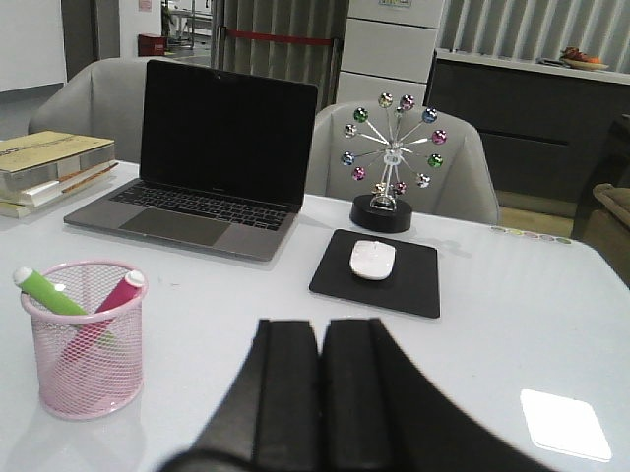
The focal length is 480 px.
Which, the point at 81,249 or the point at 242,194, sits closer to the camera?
the point at 81,249

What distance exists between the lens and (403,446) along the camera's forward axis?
0.232 feet

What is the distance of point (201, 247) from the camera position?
658mm

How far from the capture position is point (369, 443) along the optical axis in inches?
2.97

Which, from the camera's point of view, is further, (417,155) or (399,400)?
(417,155)

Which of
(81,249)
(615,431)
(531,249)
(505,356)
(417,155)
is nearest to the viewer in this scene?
(615,431)

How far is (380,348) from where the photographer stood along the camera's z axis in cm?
9.9

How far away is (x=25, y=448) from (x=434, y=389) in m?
0.38

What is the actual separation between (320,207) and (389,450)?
2.591 ft

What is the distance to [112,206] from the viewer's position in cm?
74.0

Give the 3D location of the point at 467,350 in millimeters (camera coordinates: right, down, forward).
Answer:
(168, 136, 527)

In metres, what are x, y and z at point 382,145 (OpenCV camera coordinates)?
(0.156, -0.176, 1.072)

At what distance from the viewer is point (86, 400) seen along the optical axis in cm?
38.4

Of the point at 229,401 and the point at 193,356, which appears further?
the point at 193,356

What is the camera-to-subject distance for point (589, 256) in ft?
2.64

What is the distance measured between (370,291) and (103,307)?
335 millimetres

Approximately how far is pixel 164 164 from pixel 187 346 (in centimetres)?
45.8

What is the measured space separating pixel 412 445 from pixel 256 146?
77.4cm

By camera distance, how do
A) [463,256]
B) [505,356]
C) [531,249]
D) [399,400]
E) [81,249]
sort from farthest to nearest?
1. [531,249]
2. [463,256]
3. [81,249]
4. [505,356]
5. [399,400]

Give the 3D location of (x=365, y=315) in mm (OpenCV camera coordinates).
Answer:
(63, 106, 567)

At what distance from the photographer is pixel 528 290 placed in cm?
66.8

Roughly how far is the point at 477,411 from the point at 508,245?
42.4cm

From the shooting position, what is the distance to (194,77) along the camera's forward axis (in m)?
0.81
